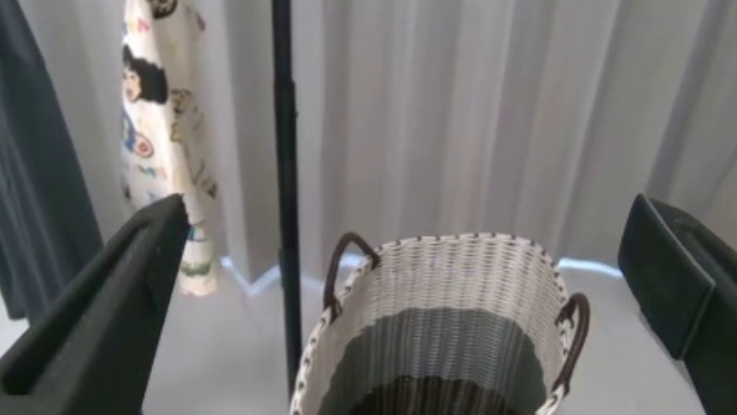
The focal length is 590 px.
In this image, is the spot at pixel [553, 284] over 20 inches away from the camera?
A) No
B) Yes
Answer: B
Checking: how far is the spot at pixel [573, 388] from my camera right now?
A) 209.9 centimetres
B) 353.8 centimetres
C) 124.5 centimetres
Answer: C
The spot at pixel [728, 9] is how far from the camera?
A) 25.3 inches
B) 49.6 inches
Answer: B
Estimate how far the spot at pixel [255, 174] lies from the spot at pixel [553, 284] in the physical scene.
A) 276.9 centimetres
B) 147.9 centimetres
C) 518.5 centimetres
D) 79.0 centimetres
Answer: D
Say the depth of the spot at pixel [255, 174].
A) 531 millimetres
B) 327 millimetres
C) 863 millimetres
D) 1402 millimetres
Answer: D
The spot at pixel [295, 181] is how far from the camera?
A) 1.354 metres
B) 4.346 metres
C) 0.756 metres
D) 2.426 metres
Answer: C
